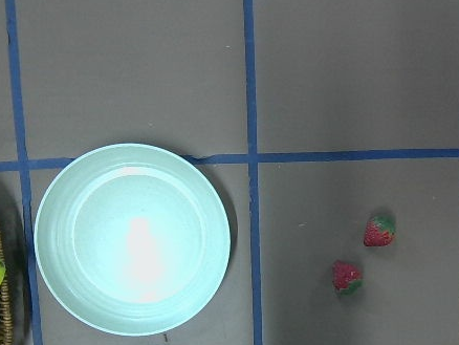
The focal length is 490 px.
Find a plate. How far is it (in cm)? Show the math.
Location: (132, 238)
Endpoints: (34, 240), (230, 240)
Size in the image = 230 - 34 = 196 px
Real size: about 19.5 cm
Distance = focal length * real size / size in the image = 490 * 19.5 / 196 = 48.8 cm
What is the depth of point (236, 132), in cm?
51.7
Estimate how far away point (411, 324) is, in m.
0.55
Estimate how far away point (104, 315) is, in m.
0.51
